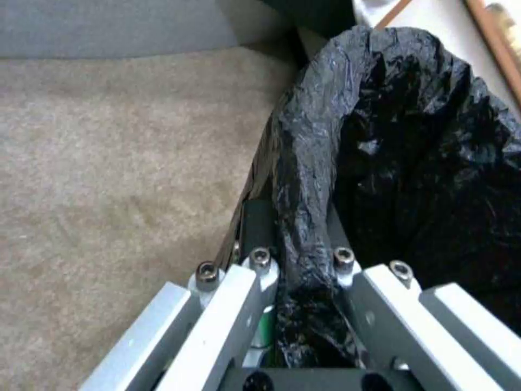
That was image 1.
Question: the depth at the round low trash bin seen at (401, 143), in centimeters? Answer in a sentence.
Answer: The round low trash bin seen at (401, 143) sits 18 centimeters from the camera.

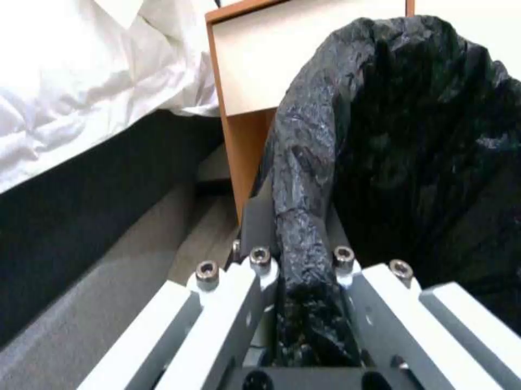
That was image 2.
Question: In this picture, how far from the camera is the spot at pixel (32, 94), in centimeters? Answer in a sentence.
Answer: The camera is separated from the spot at pixel (32, 94) by 27 centimeters.

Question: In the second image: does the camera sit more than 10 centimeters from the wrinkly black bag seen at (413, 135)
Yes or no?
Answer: yes

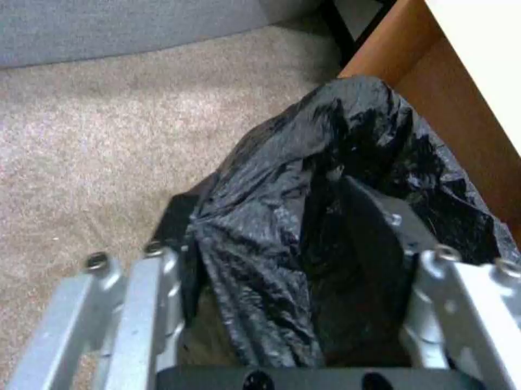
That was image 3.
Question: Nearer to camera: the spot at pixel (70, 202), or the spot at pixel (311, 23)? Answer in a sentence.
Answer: Between the spot at pixel (70, 202) and the spot at pixel (311, 23), the one closer to the camera is the spot at pixel (70, 202).

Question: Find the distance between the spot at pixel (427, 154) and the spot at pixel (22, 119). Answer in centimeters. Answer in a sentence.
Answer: The distance from the spot at pixel (427, 154) to the spot at pixel (22, 119) is 42 centimeters.

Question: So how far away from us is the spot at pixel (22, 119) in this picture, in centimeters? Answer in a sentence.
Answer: The spot at pixel (22, 119) appears at a camera distance of 31 centimeters.

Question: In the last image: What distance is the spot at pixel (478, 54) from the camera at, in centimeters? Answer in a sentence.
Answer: From where the picture was taken, the spot at pixel (478, 54) is about 40 centimeters away.

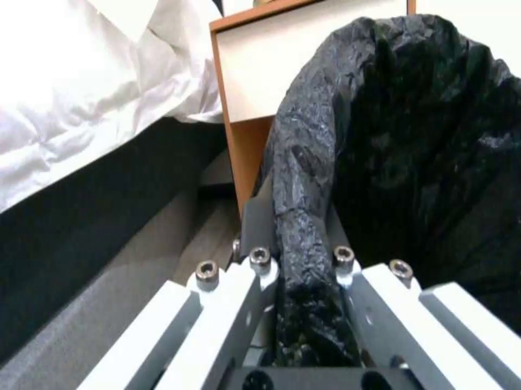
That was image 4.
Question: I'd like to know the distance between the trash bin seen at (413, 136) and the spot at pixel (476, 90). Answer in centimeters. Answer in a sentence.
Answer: Going straight from the trash bin seen at (413, 136) to the spot at pixel (476, 90) covers 4 centimeters.

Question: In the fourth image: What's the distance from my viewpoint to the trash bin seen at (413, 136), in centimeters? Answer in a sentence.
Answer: Seen from the camera, the trash bin seen at (413, 136) lies at a depth of 18 centimeters.

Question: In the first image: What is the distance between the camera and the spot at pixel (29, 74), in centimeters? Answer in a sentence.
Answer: The spot at pixel (29, 74) has a depth from the camera of 35 centimeters.

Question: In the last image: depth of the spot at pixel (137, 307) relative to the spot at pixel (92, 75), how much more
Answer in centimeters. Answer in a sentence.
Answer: Relative to the camera, the spot at pixel (137, 307) is deeper than the spot at pixel (92, 75) by 19 centimeters.

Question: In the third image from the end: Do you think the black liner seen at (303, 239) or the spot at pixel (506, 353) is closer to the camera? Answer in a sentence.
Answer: Measured from the camera, the closer of the black liner seen at (303, 239) and the spot at pixel (506, 353) is the spot at pixel (506, 353).

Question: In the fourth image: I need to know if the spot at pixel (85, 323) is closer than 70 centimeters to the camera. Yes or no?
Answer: yes

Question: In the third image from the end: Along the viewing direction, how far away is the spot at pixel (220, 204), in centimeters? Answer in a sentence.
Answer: The depth at the spot at pixel (220, 204) is 98 centimeters.

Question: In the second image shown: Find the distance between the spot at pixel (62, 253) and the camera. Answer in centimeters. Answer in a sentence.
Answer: Measured from the camera, the spot at pixel (62, 253) is 34 centimeters away.

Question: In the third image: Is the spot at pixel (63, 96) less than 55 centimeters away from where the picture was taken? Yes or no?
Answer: yes

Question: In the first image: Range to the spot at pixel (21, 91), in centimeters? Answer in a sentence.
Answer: The estimated depth of the spot at pixel (21, 91) from the camera is 34 centimeters.

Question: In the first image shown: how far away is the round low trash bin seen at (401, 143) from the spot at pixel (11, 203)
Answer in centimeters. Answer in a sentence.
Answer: The direct distance between the spot at pixel (11, 203) and the round low trash bin seen at (401, 143) works out to 40 centimeters.

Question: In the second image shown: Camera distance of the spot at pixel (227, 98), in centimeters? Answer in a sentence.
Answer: Relative to the camera, the spot at pixel (227, 98) sits at a depth of 59 centimeters.

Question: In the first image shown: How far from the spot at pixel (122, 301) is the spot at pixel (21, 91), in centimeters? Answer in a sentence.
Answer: Taking depth into account, the spot at pixel (21, 91) and the spot at pixel (122, 301) are 24 centimeters apart.

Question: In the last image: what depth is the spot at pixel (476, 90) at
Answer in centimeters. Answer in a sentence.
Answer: The camera is separated from the spot at pixel (476, 90) by 16 centimeters.

